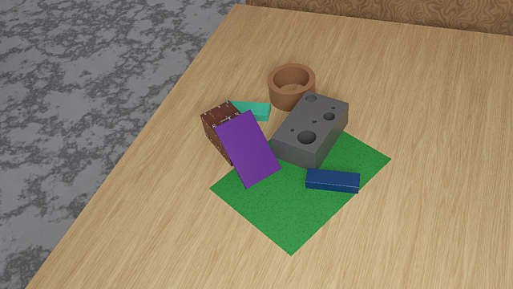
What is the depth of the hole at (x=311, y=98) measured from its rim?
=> 0.007 meters
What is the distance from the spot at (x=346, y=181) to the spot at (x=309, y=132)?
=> 0.114 meters
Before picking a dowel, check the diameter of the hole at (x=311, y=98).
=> 0.022 meters
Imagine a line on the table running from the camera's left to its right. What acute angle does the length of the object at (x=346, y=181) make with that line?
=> 13°
